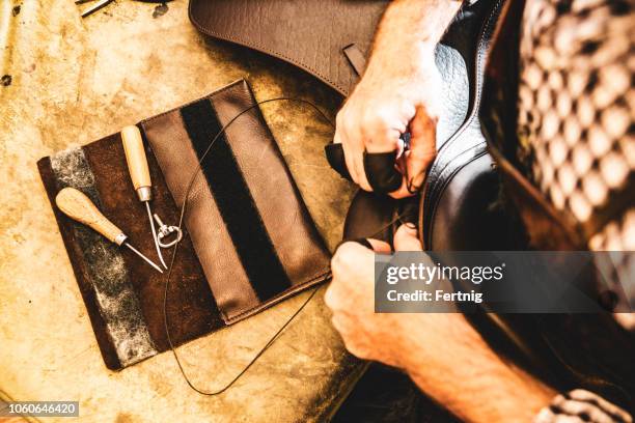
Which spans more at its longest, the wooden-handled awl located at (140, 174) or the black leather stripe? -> The black leather stripe.
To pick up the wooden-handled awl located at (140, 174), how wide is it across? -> 2.1 cm.
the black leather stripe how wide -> 3.6 cm.
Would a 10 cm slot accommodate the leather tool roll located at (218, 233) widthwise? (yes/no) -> No.
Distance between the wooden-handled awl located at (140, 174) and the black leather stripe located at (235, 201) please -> 10.4 cm.
